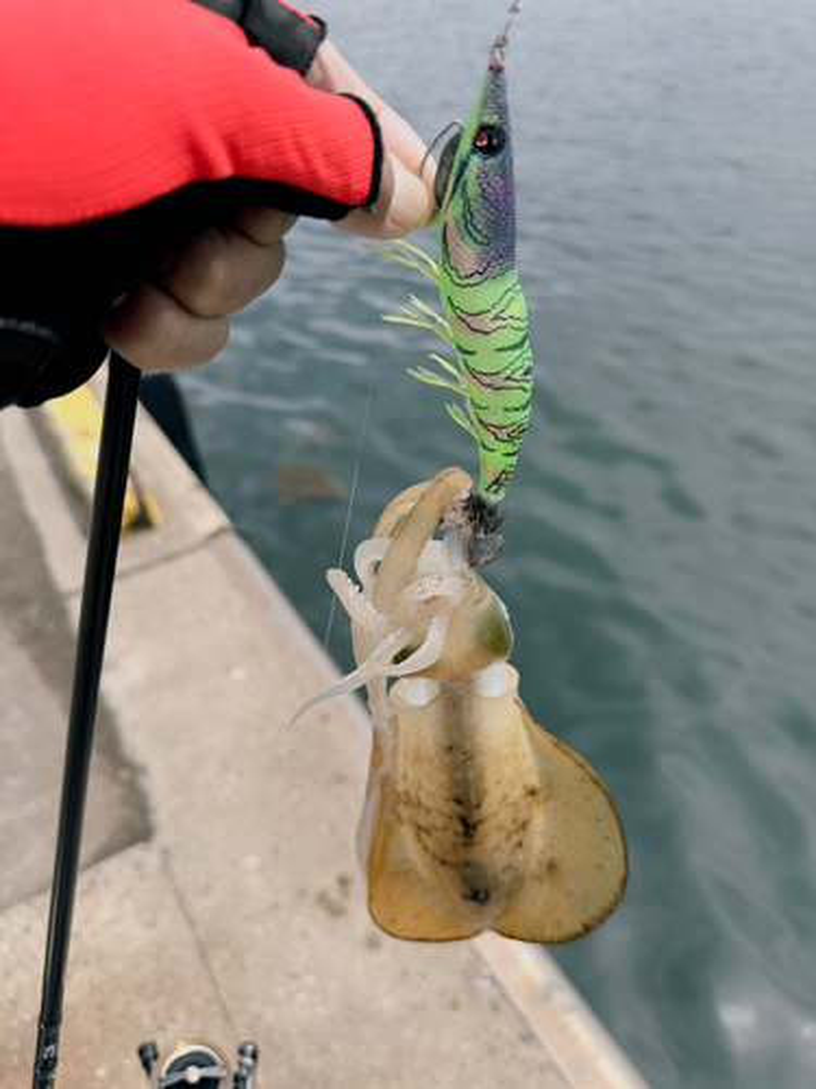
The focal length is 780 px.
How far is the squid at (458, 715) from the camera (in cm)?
25.3
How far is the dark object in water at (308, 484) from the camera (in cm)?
92.5
